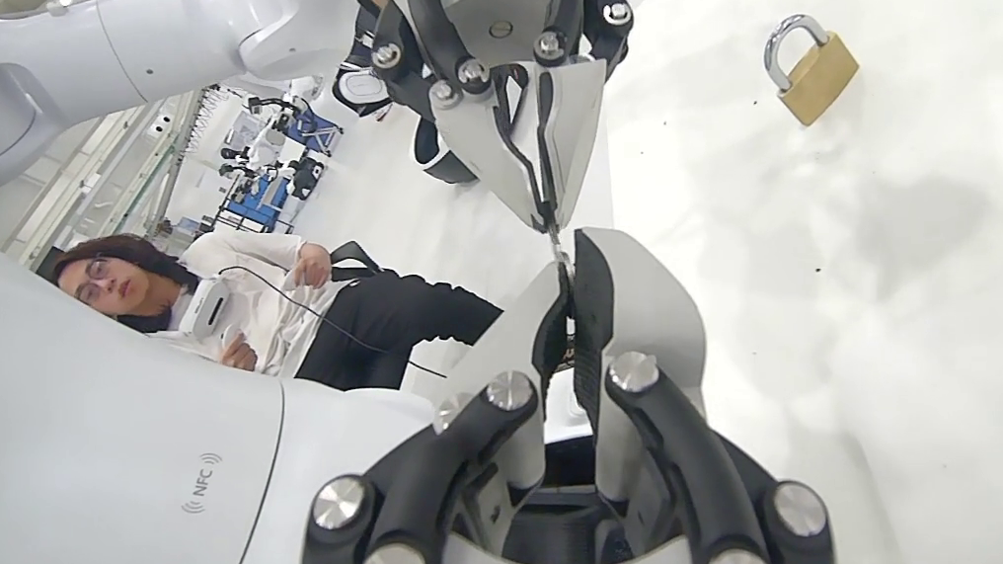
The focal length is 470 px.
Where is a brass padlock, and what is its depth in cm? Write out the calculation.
Location: (814, 83)
Edges: (779, 91), (837, 33)
Apparent size = √((837 − 779)² + (91 − 33)²) = 82 px
Real size ≈ 4.3 cm
Depth = focal length × real size / apparent size = 470 × 4.3 / 82 = 24.6 cm
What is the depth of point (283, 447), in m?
0.352
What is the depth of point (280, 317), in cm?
127.9
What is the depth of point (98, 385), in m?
0.291
